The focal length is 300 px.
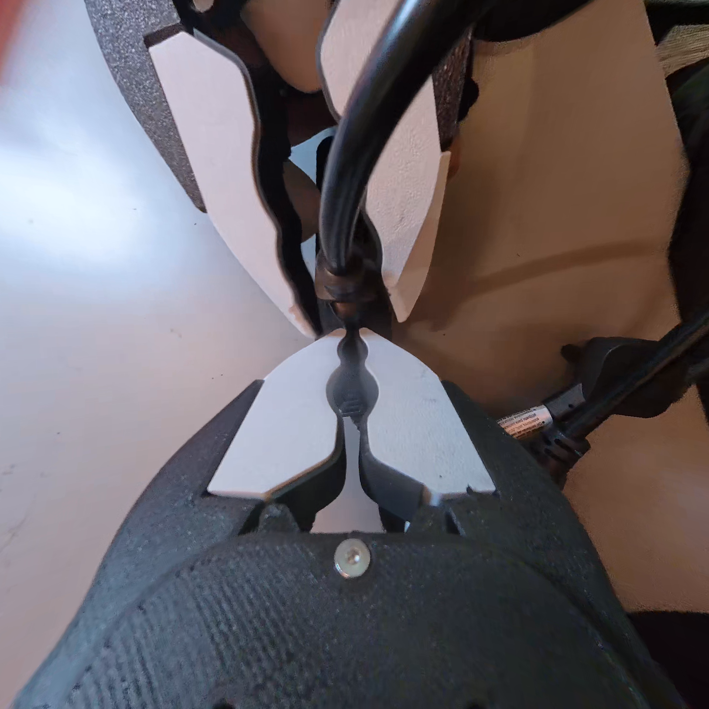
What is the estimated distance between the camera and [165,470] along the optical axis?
0.222 feet

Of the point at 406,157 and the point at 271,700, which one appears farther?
the point at 406,157

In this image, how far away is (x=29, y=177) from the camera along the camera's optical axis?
173 millimetres

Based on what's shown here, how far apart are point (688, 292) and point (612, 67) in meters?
0.137

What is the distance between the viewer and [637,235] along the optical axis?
0.171 metres

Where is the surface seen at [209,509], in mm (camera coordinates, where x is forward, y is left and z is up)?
(61, 29, -31)

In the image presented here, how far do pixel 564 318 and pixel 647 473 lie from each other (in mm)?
99

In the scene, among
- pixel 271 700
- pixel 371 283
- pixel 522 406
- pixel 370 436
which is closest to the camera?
pixel 271 700

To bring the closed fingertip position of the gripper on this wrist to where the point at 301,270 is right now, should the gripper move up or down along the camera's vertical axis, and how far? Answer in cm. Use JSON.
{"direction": "up", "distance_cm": 2.3}

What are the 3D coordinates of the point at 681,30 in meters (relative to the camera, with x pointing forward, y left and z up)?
(0.877, -0.963, 0.957)

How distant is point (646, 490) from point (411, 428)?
183 millimetres

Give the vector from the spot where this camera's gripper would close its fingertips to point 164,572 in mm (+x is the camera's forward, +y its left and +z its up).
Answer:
(-93, 32, -46)

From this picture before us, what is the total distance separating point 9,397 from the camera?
171mm

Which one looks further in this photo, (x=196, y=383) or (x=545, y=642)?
(x=196, y=383)

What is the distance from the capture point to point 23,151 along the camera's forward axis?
0.173 m

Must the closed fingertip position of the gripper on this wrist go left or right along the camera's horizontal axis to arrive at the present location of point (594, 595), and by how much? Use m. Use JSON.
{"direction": "right", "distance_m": 0.040}

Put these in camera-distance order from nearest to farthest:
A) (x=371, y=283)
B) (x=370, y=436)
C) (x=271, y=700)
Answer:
(x=271, y=700) < (x=370, y=436) < (x=371, y=283)

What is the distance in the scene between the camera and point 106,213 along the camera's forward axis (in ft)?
0.567

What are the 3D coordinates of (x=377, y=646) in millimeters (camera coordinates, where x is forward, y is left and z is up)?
(41, -3, -40)

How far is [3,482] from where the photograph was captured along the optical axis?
17.0cm

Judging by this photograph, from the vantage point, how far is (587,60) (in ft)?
0.568

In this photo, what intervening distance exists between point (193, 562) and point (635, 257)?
0.794 ft

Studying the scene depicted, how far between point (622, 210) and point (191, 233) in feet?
0.818

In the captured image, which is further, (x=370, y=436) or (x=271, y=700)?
(x=370, y=436)

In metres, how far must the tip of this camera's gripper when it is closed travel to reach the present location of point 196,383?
0.098

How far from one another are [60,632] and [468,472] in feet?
0.827

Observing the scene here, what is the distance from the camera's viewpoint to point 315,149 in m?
0.172
